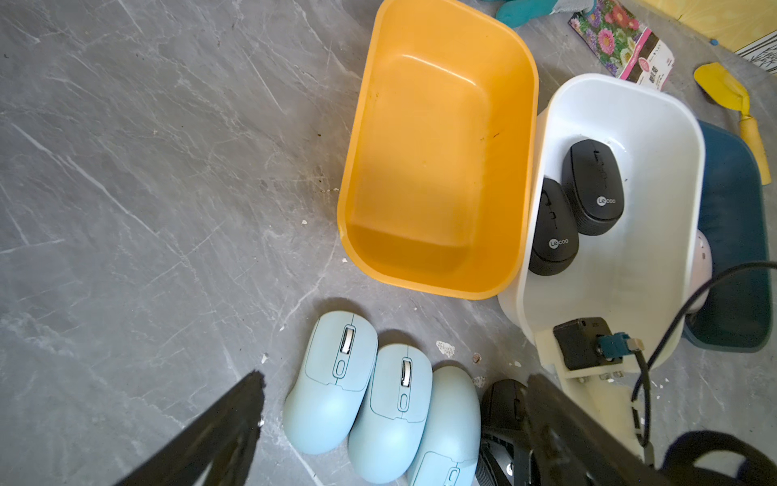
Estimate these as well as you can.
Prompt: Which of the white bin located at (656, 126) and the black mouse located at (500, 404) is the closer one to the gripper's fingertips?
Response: the black mouse

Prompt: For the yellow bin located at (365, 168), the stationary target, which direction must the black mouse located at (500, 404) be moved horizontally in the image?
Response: left

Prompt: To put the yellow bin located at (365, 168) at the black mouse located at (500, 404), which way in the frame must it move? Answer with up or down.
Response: down

